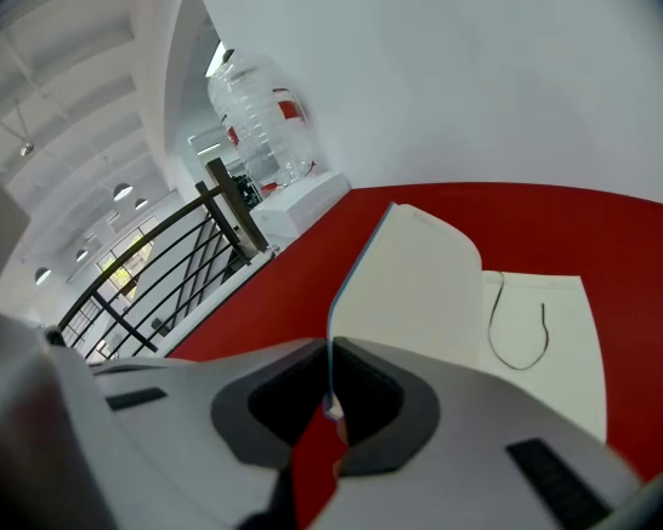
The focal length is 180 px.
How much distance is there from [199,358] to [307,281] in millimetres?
252

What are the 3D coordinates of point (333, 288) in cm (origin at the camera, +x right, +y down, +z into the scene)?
(0.3, 3.8, 30.4)

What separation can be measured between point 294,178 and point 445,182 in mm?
466

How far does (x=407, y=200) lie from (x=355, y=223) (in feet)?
0.491

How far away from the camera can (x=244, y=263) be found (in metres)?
2.203

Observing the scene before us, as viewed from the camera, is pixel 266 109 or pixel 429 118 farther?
pixel 266 109

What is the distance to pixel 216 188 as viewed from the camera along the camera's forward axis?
5.199ft

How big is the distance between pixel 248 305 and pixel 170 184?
5.387m

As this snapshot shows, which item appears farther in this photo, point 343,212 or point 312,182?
point 312,182

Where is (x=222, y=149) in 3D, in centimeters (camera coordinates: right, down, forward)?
(-264.6, -275.7, 353.2)

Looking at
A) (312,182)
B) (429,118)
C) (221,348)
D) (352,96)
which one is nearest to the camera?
(221,348)

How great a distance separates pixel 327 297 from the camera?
0.292 m

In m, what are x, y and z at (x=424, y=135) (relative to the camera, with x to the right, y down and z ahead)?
(0.243, -0.329, 0.377)

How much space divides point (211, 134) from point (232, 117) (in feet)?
15.030

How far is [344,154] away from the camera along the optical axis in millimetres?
561

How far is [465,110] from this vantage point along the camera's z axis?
27.6 cm

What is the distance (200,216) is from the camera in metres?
2.487

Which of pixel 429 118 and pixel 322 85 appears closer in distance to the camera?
pixel 429 118

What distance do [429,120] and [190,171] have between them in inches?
177.97

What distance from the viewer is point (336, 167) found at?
2.025 feet

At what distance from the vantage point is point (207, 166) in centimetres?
147.5

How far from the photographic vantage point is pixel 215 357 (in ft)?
0.889

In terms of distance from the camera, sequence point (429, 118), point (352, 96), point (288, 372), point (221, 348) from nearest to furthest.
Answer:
point (288, 372) < point (221, 348) < point (429, 118) < point (352, 96)
